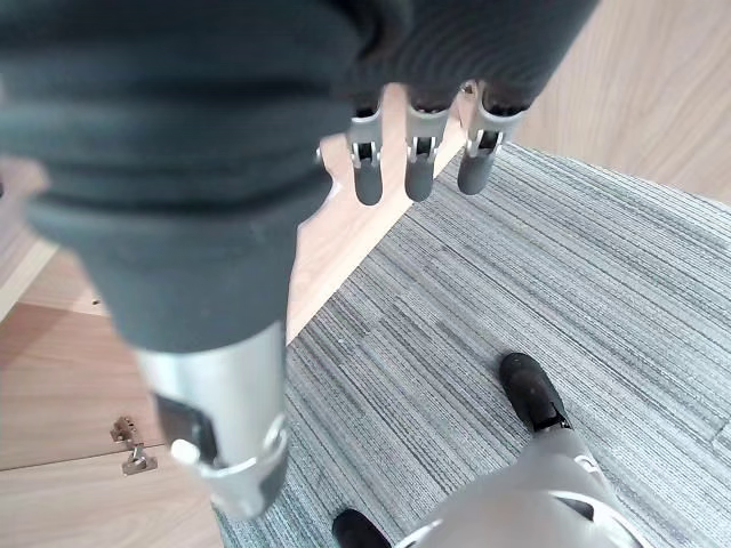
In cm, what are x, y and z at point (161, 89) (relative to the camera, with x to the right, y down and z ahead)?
(-2.2, -2.4, 4.3)

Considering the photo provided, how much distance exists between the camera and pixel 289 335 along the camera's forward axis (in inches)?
29.21

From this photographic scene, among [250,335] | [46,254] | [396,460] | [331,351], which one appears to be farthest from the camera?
[331,351]

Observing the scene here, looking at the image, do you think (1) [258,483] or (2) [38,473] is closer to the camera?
(1) [258,483]

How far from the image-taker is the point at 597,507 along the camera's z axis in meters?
0.203

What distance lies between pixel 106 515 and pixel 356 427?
1.255 ft

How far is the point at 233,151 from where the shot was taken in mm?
50

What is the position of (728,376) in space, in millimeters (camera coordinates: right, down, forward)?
(524, 117, 491)

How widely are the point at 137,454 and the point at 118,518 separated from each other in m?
0.090

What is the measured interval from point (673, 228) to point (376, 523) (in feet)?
2.217

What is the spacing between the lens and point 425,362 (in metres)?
0.644

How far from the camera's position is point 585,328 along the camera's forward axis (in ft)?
1.890

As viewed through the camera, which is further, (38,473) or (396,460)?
(396,460)

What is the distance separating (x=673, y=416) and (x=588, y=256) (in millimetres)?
261

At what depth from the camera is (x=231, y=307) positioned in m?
0.064

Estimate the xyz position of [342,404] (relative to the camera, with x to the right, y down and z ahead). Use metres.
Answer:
(-0.012, 0.212, 0.672)

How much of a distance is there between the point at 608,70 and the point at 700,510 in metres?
0.570

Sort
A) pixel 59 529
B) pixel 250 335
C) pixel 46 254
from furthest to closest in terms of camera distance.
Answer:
pixel 59 529
pixel 46 254
pixel 250 335

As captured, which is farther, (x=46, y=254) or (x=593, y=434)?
(x=593, y=434)

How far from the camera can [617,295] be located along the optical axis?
574 mm

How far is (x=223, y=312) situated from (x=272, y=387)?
0.025 m

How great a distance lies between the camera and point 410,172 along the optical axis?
0.568 ft

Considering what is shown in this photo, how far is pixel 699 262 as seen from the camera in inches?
21.49
